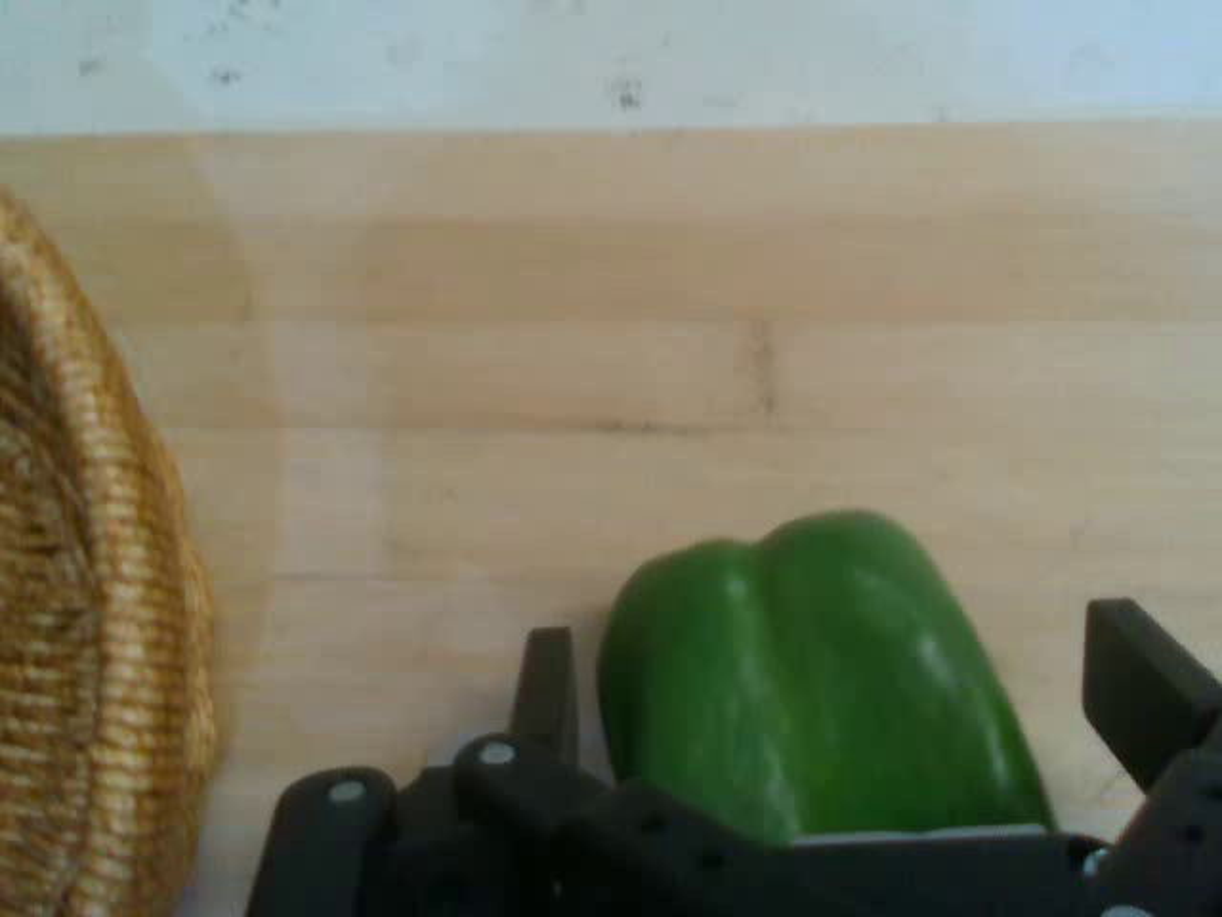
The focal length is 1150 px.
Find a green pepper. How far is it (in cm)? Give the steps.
Location: (799, 682)
Edges: (601, 693), (989, 665)
Size in the image = √((989 − 601)² + (693 − 665)²) = 389 px
Real size ≈ 6.0 cm
Distance from the camera = focal length × real size / size in the image = 1150 × 6.0 / 389 = 17.7 cm
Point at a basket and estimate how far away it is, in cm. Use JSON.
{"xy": [107, 740], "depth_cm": 16.4}
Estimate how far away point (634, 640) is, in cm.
18.2
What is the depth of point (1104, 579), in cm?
23.1
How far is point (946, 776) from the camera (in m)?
0.17
